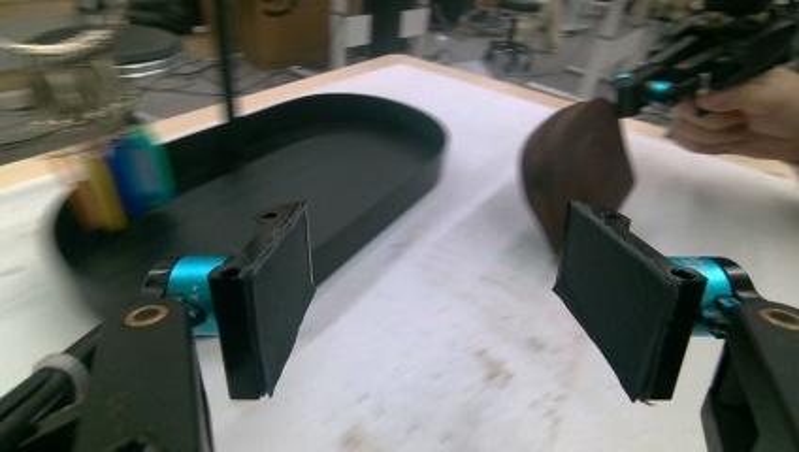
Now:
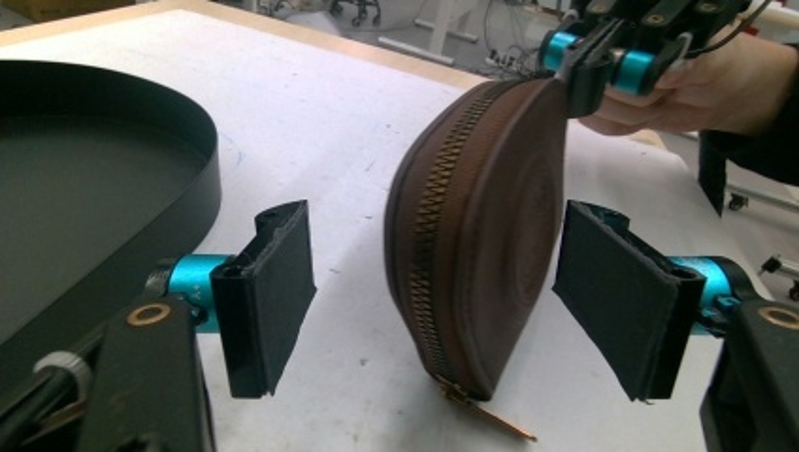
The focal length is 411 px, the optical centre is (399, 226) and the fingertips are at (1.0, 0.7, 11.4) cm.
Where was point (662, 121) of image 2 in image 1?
[749, 147]
